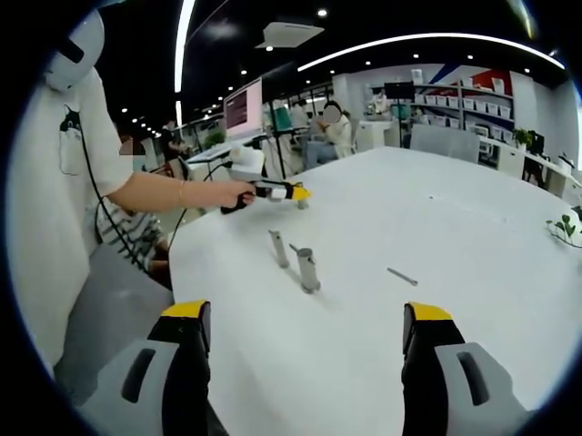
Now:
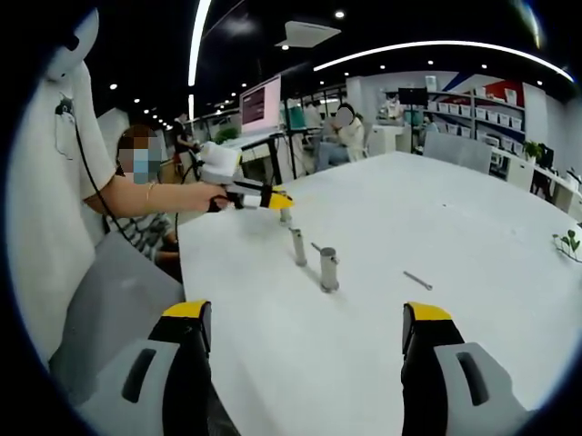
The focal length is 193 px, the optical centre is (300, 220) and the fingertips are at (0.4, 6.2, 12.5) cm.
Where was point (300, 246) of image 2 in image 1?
[281, 248]
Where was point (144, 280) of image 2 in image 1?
[137, 289]
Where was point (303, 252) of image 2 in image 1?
[284, 254]
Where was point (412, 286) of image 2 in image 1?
[397, 282]
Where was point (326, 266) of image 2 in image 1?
[305, 267]
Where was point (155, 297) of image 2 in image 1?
[147, 305]
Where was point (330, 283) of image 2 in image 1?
[311, 284]
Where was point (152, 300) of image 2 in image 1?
[145, 308]
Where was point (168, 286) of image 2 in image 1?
[160, 294]
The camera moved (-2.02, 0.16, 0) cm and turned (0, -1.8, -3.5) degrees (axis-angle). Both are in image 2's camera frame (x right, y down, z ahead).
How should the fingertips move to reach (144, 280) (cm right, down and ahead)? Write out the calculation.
In image 1: (137, 289)
Lens distortion: too large to triangulate
Estimated depth ~ 21.2 cm
Right of the camera ~ -24.1 cm
Down from the camera ~ 9.2 cm
From the fingertips = (right, down, depth) - fingertips = (-24.1, 9.2, 21.2) - (0.4, 6.2, 12.5) = (-24.5, 3.0, 8.7) cm
Would closing now pinch that exact spot? no
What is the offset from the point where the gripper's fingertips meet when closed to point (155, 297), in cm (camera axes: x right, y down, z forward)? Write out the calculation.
In image 1: (147, 305)
Lens distortion: too large to triangulate
Estimated depth ~ 21.2 cm
Right of the camera ~ -22.1 cm
Down from the camera ~ 11.7 cm
From the fingertips = (right, down, depth) - fingertips = (-22.1, 11.7, 21.2) - (0.4, 6.2, 12.5) = (-22.5, 5.5, 8.7) cm
Would closing now pinch that exact spot? no
